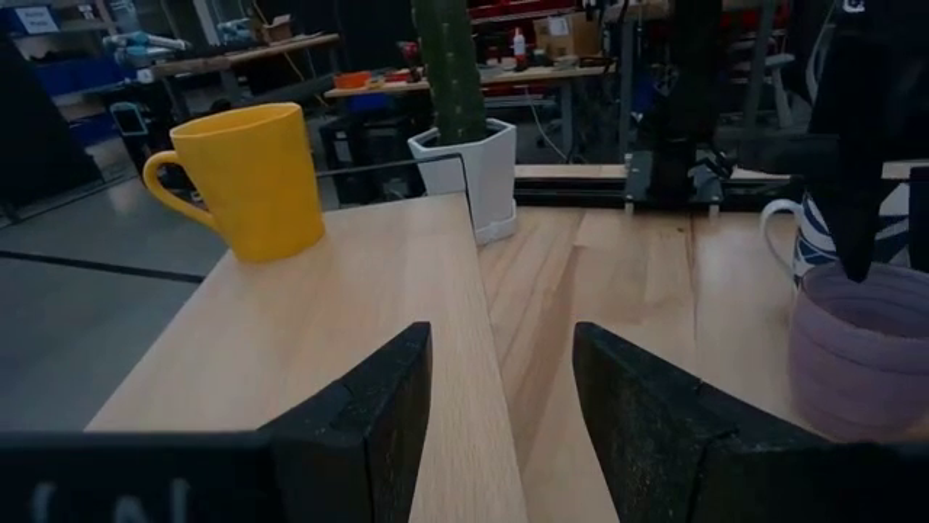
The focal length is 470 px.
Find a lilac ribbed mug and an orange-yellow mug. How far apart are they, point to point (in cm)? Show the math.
Lilac ribbed mug: at (878, 385), depth ≈ 28.2 cm
Orange-yellow mug: at (240, 151), depth ≈ 29.8 cm
Difference in the image plane ≈ 42.1 cm
Depth difference = 29.8 - 28.2 = 1.6 cm
Distance = sqrt(difference in the image plane^2 + depth difference^2) = sqrt(42.1^2 + 1.6^2) = 42.1 cm
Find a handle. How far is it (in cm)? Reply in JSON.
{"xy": [166, 157], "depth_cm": 32.0}
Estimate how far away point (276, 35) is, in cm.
372.1
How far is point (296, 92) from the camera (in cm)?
352.7
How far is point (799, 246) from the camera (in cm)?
42.1
